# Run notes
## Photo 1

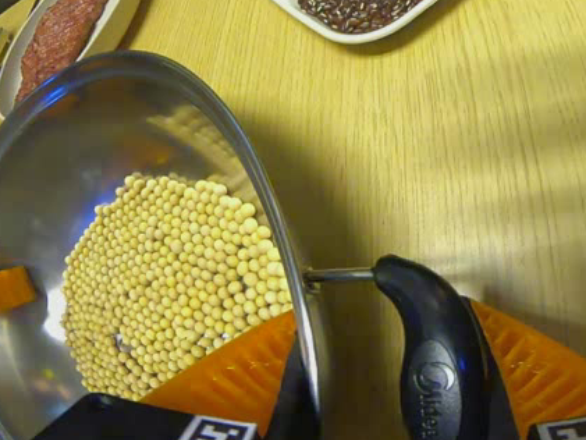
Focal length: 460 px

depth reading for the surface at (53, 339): 0.266 m
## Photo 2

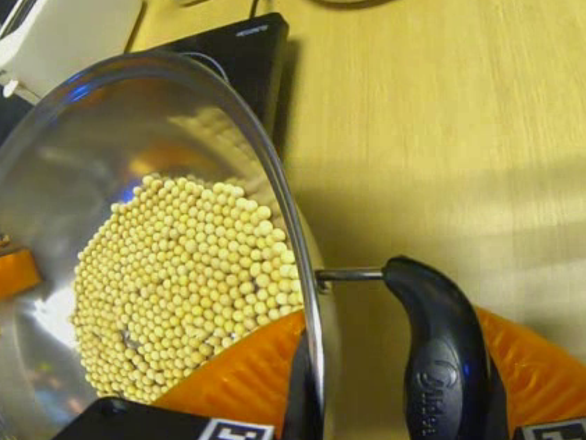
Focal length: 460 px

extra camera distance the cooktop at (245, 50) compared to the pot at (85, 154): 0.135 m
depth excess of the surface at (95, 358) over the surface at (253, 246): 0.037 m
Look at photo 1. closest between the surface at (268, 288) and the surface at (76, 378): the surface at (268, 288)
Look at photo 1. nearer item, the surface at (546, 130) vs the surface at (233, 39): the surface at (546, 130)
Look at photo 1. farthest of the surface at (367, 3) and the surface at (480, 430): the surface at (367, 3)
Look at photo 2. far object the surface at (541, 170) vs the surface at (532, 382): the surface at (541, 170)
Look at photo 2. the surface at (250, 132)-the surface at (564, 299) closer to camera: the surface at (250, 132)
